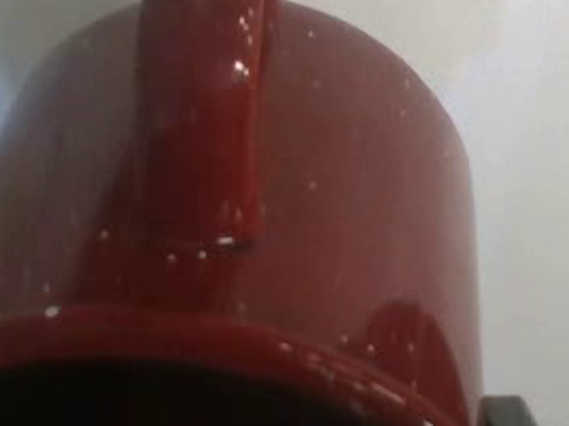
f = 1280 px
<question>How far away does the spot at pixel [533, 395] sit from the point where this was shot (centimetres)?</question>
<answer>Close to 29.4 centimetres.</answer>
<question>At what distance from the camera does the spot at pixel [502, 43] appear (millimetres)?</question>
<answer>The camera is 269 millimetres from the spot at pixel [502, 43].</answer>
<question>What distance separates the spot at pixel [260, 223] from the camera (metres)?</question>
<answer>I'd say 0.142 metres.</answer>
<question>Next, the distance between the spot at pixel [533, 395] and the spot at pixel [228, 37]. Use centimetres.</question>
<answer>They're about 18.1 centimetres apart.</answer>
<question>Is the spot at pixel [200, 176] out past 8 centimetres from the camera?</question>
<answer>yes</answer>
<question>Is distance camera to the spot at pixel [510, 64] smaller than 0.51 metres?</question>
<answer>yes</answer>
